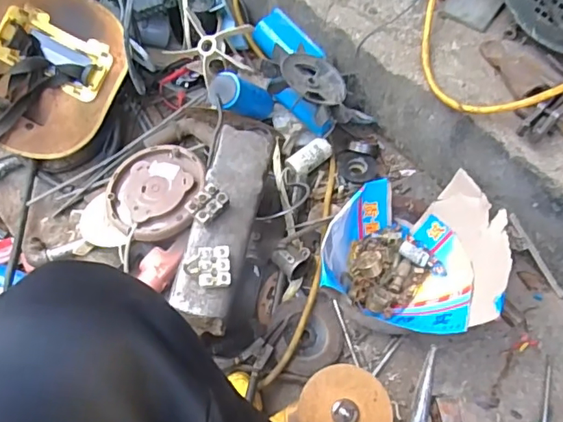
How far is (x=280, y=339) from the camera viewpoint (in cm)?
65.2

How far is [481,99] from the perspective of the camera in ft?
2.16

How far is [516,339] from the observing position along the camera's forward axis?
688mm

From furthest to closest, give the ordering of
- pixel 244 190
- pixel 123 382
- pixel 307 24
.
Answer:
pixel 307 24 > pixel 244 190 > pixel 123 382

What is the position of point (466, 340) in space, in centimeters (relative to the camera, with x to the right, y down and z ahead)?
(24.1, 16.9, 68.7)

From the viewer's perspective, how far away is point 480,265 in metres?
0.61

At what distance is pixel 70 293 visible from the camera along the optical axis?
24.1 centimetres

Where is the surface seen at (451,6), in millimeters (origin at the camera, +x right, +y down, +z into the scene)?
(238, -288, 738)

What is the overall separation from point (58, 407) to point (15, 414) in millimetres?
21

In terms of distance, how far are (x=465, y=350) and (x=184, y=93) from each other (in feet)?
1.88

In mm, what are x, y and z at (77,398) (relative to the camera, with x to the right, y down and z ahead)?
(-90, 83, 224)

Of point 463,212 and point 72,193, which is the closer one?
point 463,212

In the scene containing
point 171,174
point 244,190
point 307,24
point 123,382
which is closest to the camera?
point 123,382

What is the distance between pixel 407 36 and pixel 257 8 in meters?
0.28

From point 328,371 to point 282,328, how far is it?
0.10 meters

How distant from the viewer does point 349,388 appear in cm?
56.7

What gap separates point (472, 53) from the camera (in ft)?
2.30

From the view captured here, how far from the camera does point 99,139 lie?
2.549ft

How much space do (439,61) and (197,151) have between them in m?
0.37

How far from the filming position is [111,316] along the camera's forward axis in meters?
0.24

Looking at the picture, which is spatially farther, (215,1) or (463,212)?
(215,1)

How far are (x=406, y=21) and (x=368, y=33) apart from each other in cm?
5.9

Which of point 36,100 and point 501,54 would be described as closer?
point 501,54
